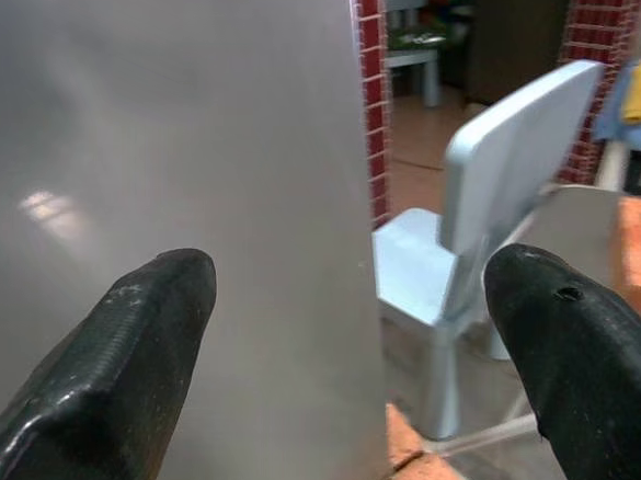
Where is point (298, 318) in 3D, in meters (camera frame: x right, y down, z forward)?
(-0.018, 0.063, 0.357)

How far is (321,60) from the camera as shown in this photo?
0.915 ft

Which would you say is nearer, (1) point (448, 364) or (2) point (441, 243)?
(2) point (441, 243)

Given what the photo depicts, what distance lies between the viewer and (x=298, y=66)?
0.887 ft

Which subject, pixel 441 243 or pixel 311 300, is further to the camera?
pixel 441 243

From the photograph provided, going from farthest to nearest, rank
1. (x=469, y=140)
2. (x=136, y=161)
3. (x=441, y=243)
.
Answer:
(x=441, y=243)
(x=469, y=140)
(x=136, y=161)

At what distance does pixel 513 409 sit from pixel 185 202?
2.883 ft

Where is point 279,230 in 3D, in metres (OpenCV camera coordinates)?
(-0.028, -0.006, 0.309)

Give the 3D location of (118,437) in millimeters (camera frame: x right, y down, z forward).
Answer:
(-28, 27, 61)

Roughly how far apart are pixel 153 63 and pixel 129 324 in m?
0.186

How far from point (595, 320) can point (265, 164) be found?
0.236 metres

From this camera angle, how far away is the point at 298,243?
326 mm

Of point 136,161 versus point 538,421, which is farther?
point 136,161

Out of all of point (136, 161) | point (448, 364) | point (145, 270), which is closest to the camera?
point (145, 270)

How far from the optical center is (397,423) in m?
0.713

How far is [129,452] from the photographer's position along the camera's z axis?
0.064m

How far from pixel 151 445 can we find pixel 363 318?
0.354 meters

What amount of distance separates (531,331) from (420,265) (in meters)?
0.779

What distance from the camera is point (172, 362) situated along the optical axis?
0.250 ft

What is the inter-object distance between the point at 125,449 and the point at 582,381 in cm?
6.9

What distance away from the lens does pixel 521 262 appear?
8.9 cm

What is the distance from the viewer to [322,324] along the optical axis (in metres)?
0.381

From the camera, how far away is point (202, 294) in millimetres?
94
